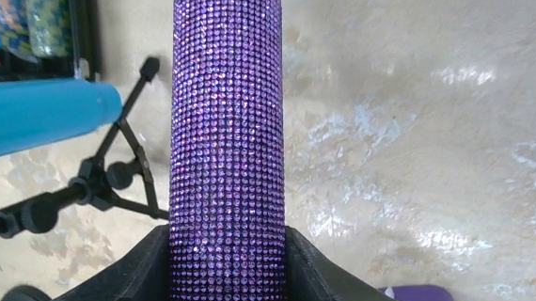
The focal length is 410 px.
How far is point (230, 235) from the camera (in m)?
0.116
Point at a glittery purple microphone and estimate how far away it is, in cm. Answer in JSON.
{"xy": [226, 184], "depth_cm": 12.0}
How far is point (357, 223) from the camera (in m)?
0.331
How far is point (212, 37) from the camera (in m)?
0.130
